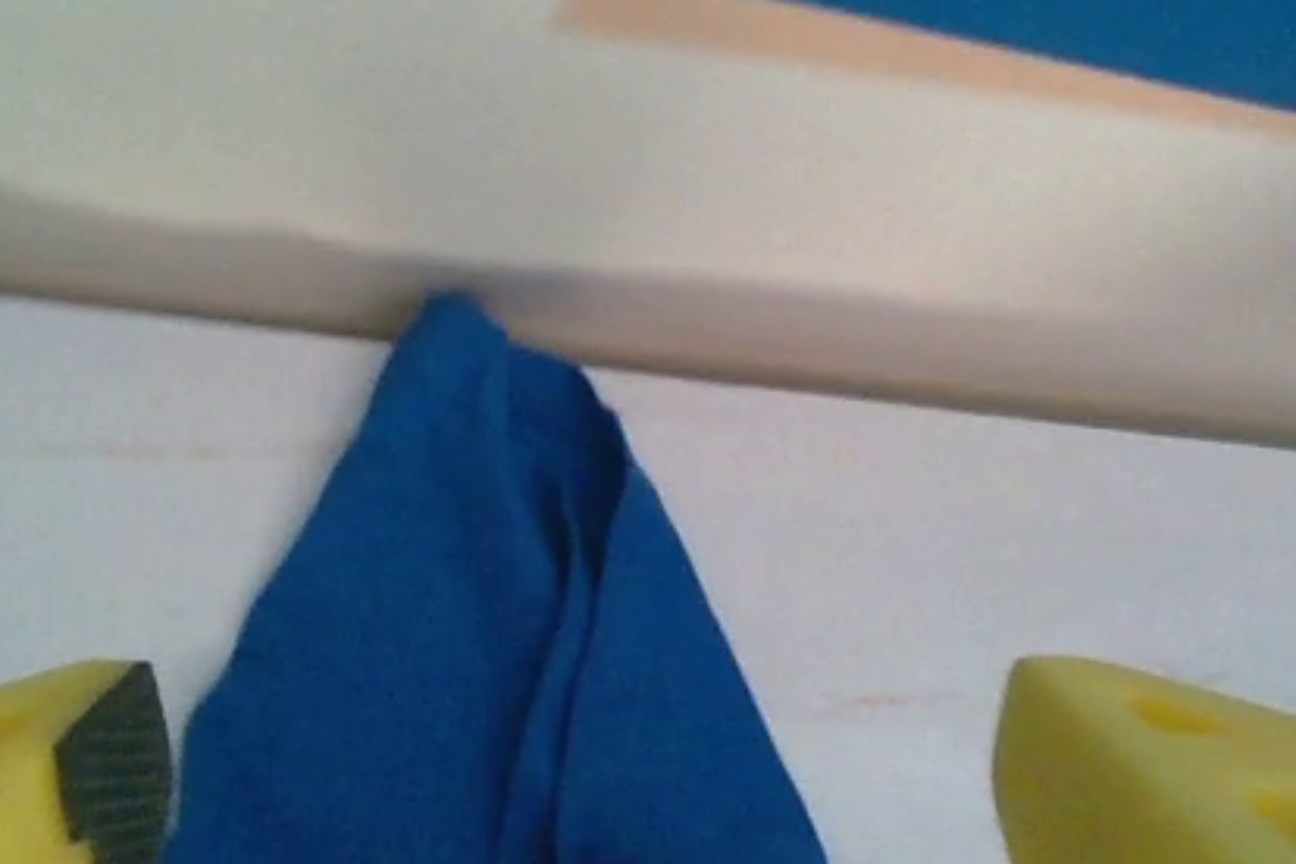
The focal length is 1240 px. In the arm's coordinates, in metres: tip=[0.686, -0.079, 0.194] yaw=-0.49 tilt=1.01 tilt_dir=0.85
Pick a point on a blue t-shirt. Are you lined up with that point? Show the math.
Blue t-shirt: pixel (468, 677)
Where the gripper would land, going straight down: (295, 857)
Gap right in the picture ≈ 0.029 m
Gap up in the picture ≈ 0.033 m
Picture right, in the arm's axes = (cos(yaw), sin(yaw)) = (cos(-0.49), sin(-0.49)) = (0.882, -0.471)
Picture up, in the arm's axes = (-sin(yaw), cos(yaw)) = (0.471, 0.882)
Move = gap right × picture right + gap up × picture up = 0.029 × (0.882, -0.471) + 0.033 × (0.471, 0.882) = (0.041, 0.015) m
Target = tip + move = (0.686, -0.079) + (0.041, 0.015) = (0.727, -0.064) m
Distance to move = √(0.041² + 0.015²) = 0.044 m
Lined up (within 0.02 m)? 0.044 ≥ 0.02, so no
